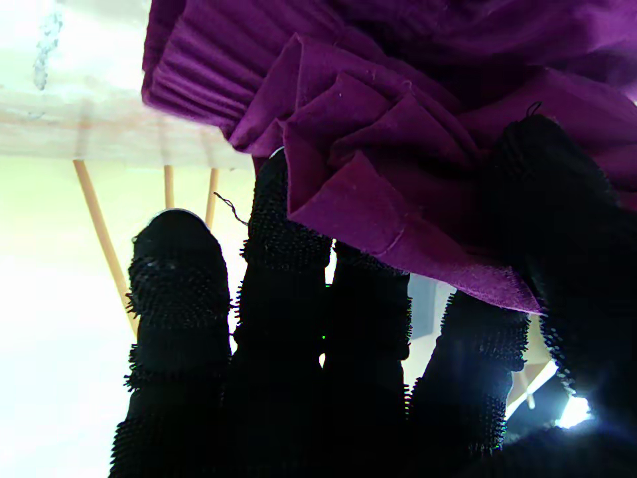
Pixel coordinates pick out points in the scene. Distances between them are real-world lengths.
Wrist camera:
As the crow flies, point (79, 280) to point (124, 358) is 4.4 inches.
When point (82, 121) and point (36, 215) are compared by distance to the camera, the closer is point (82, 121).
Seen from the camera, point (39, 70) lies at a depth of 7.4 inches.
